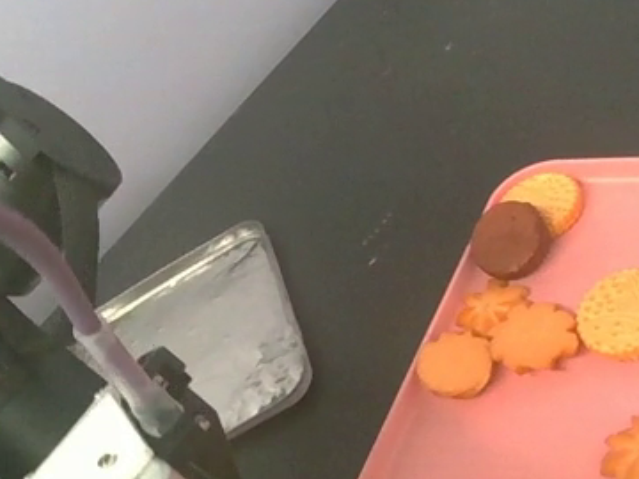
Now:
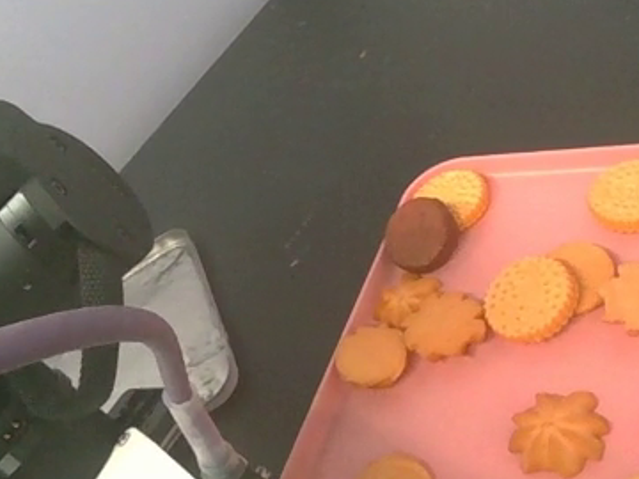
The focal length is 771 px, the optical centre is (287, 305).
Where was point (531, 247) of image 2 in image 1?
[629, 258]
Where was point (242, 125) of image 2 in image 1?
[320, 116]
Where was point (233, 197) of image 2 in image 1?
[309, 190]
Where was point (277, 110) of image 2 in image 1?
[357, 102]
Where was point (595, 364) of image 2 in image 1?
out of view
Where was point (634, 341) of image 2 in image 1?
out of view
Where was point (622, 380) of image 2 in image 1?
out of view
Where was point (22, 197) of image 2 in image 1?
moved
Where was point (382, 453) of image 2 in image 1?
[463, 466]
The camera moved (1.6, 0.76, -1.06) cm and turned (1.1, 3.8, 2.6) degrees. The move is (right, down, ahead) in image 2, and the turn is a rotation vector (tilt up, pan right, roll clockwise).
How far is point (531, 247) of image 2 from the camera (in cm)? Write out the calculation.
In image 1: (629, 258)
Lens distortion: small
Without the rotation = (629, 258) rotated by (-1.1, -3.8, -2.6) degrees = (567, 260)
Parallax in x = 567 - 531 = 36 px
Pixels from centre = 567 - 287 = 280 px
Depth = (focal length * move right - pixels from centre * move ahead) / parallax = (771 * 1.6 - 280 * (-1.06)) / 36 = (1233.6 - (-296.8)) / 36 = 1530.4 / 36 = 42.5 cm
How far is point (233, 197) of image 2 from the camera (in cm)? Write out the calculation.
In image 1: (309, 190)
Lens distortion: small
Without the rotation = (309, 190) rotated by (-1.1, -3.8, -2.6) degrees = (253, 205)
Parallax in x = 253 - 233 = 20 px
Pixels from centre = 253 - 287 = -34 px
Depth = (focal length * move right - pixels from centre * move ahead) / parallax = (771 * 1.6 - (-34) * (-1.06)) / 20 = (1233.6 - 36.04) / 20 = 1197.56 / 20 = 59.9 cm
